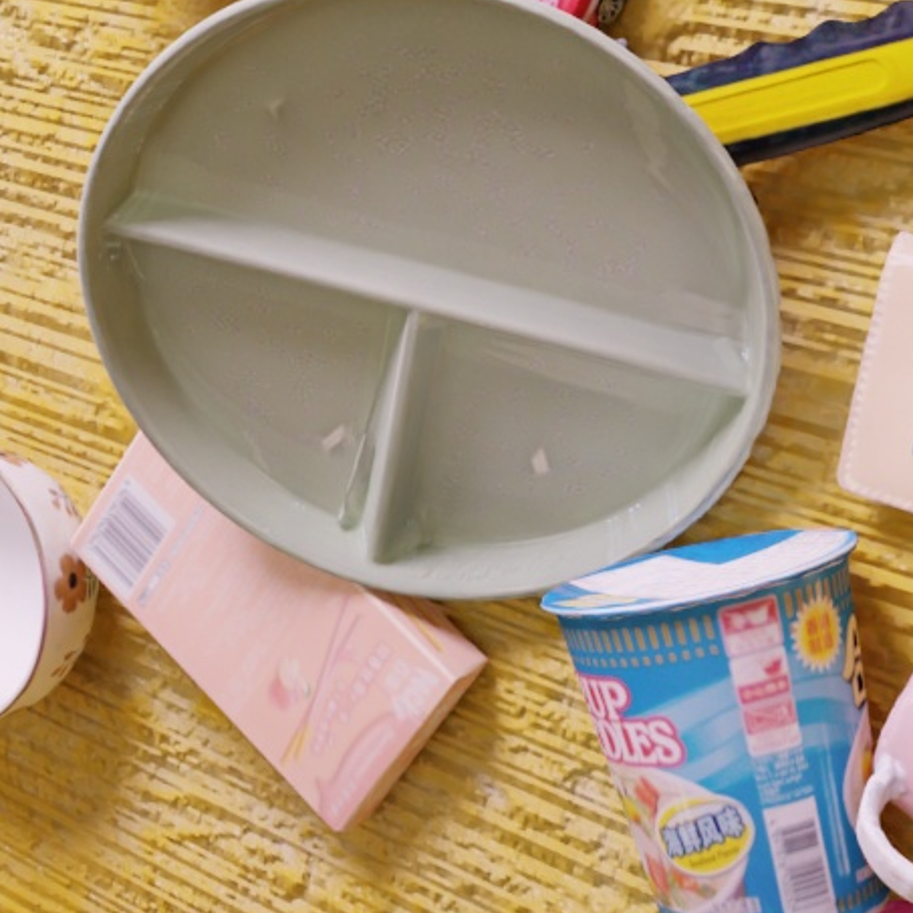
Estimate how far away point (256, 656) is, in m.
0.675
